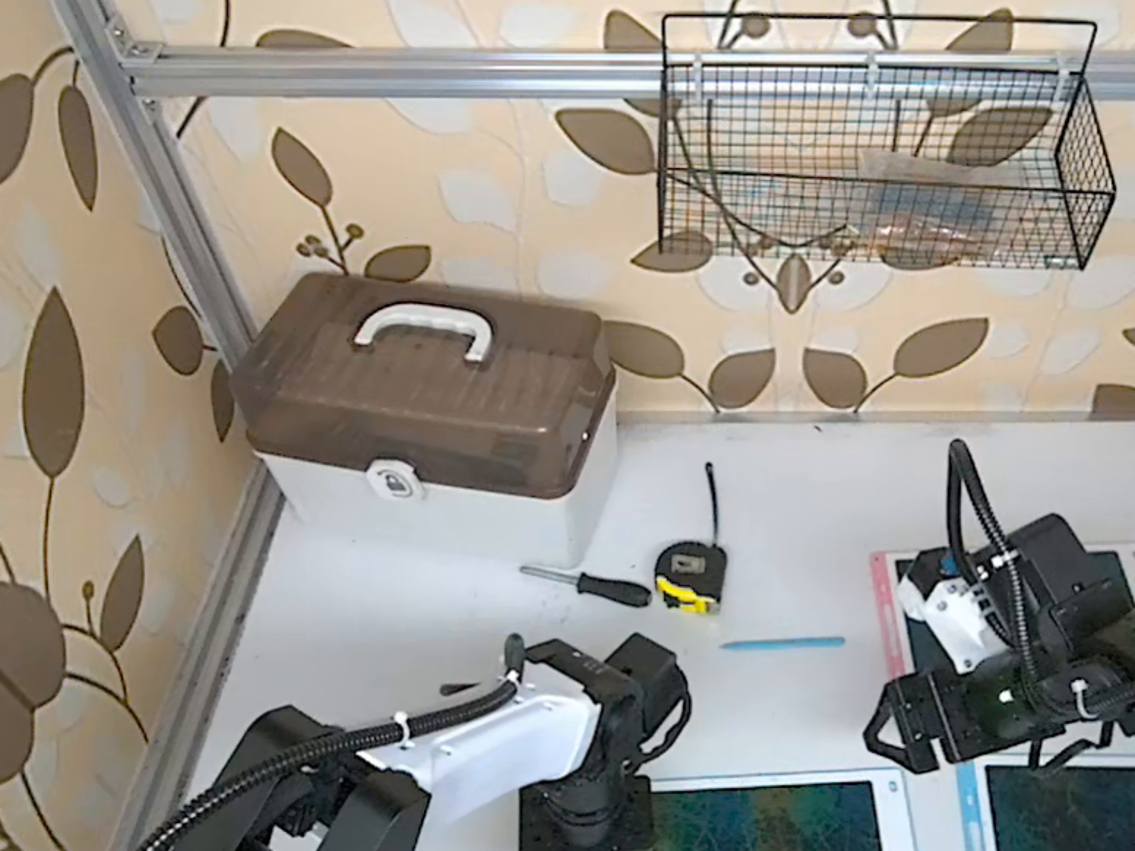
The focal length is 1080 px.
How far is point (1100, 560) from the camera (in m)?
1.10
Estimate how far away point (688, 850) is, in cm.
91.2
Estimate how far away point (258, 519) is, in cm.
121.0
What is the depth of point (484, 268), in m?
1.10
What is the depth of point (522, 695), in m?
0.62
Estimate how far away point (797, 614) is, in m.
1.07
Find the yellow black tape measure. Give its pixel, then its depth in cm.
(691, 578), 106.7 cm
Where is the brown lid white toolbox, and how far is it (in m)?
(477, 423), 0.945 m
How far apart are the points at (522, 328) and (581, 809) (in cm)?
47.5
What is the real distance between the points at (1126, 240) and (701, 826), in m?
0.71
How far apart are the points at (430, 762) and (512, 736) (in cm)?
7.1
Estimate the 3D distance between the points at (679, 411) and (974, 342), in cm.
34.6
